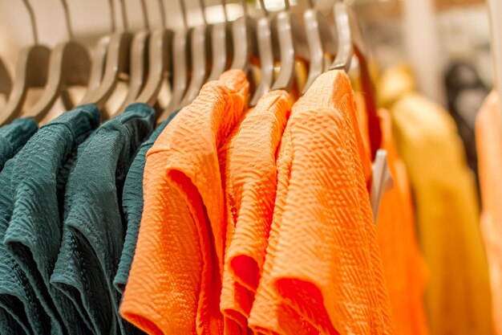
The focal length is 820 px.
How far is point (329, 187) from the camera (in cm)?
103.4
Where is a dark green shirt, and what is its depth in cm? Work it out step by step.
Pixel: (134, 206)
Opposite edges: (118, 289), (174, 112)
Size in the image = √((174 − 118)² + (289 − 112)²) = 186 px
True size ≈ 26.1 cm
Distance = focal length × true size ÷ size in the image = 820 × 26.1 ÷ 186 = 115.1 cm
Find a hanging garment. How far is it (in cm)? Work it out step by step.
Pixel: (249, 202)
Opposite edges: (232, 332), (266, 93)
Size in the image = √((266 − 232)² + (332 − 93)²) = 241 px
True size ≈ 31.9 cm
Distance = focal length × true size ÷ size in the image = 820 × 31.9 ÷ 241 = 108.5 cm
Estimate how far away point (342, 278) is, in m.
1.02
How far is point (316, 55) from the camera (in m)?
1.44
